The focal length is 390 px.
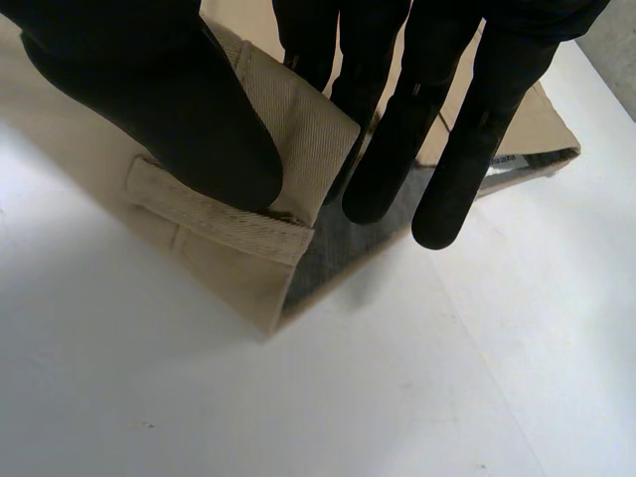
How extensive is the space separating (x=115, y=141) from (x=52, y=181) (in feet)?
0.08

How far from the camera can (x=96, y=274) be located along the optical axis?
117 millimetres

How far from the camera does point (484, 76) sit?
0.367 ft

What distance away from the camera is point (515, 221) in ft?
0.82

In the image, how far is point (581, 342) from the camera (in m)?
0.23

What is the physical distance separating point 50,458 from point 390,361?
113 mm

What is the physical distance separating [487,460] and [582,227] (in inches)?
8.51

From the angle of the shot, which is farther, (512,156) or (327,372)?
(512,156)

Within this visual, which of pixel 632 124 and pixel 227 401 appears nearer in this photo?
pixel 227 401

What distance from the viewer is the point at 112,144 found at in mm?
134

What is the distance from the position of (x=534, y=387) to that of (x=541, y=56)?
0.526 feet

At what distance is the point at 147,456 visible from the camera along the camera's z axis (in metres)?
0.10

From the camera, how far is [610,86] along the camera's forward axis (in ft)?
1.83

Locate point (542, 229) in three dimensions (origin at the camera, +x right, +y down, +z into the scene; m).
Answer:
(0.154, -0.004, 0.264)

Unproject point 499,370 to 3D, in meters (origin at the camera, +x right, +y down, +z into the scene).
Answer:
(0.088, 0.064, 0.185)

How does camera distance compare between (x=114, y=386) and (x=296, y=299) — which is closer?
(x=114, y=386)

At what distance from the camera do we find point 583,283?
26.1 centimetres
